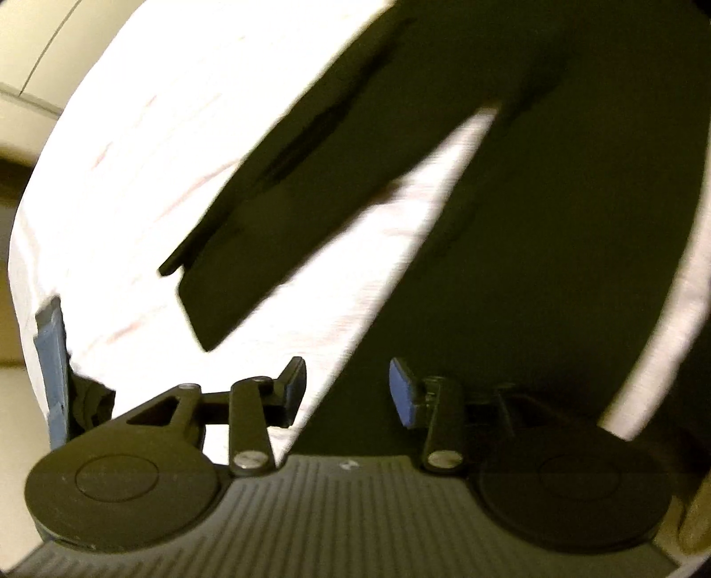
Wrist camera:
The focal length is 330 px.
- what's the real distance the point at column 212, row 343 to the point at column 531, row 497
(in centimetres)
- roughly 35.1 centimetres
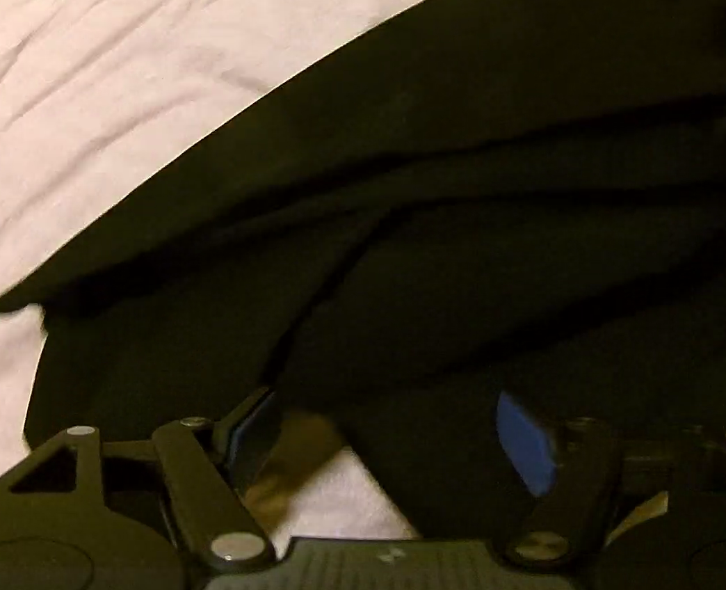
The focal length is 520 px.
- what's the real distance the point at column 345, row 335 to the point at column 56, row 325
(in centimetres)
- roughly 20.4 centimetres
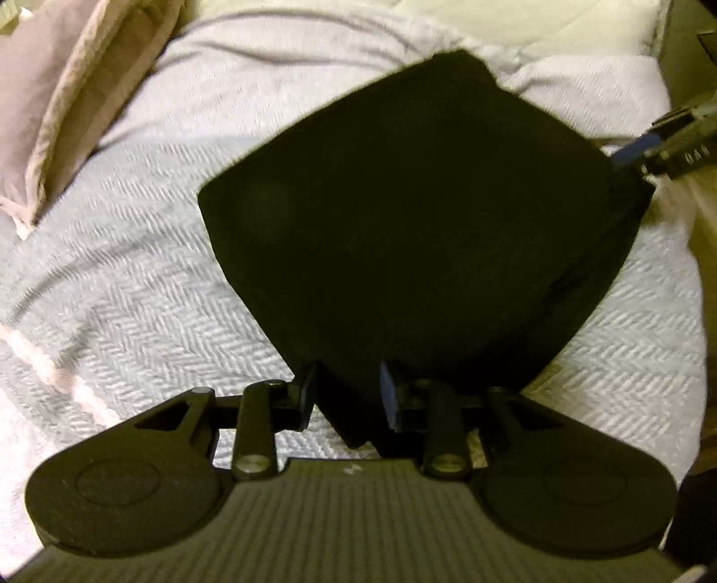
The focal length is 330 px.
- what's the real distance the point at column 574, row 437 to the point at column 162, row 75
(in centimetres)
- roughly 58.7 centimetres
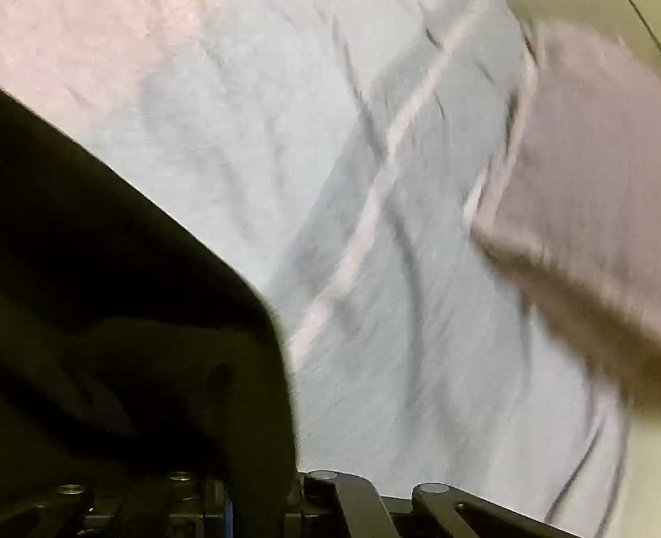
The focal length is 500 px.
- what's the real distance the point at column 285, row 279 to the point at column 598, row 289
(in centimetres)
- roughly 36.8 centimetres
